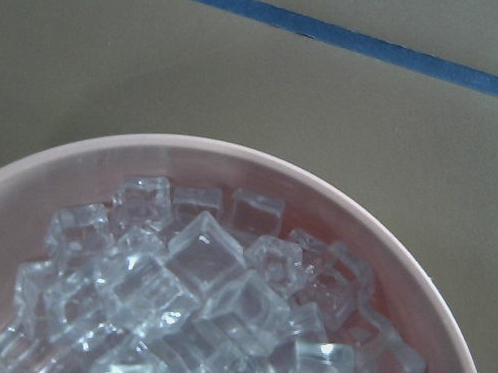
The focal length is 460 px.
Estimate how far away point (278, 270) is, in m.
0.174
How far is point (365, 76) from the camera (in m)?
0.238
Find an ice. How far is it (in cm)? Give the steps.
Pixel: (78, 235)
Edges: (66, 209), (90, 257)
Size in the image = √((90 - 66)² + (257 - 209)²) = 54 px
Real size ≈ 2.2 cm
Distance = focal length × real size / size in the image = 460 × 2.2 / 54 = 18.7 cm
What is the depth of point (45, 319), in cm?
17.7
